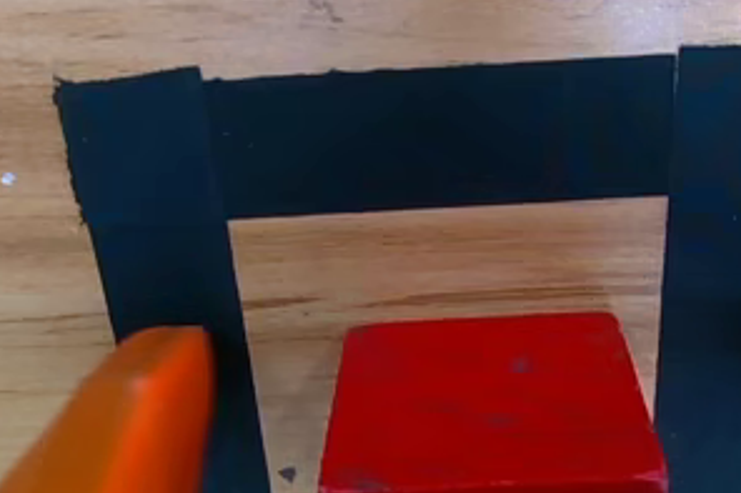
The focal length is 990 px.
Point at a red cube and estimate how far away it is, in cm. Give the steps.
Location: (494, 444)
Endpoints: (324, 461), (662, 461)
Apparent span = 662 − 324 = 338 px
Real span ≈ 3.9 cm
Distance = focal length × real span ÷ apparent span = 990 × 3.9 ÷ 338 = 11.4 cm
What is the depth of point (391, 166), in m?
0.136
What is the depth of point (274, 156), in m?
0.136
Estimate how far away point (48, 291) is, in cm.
14.5
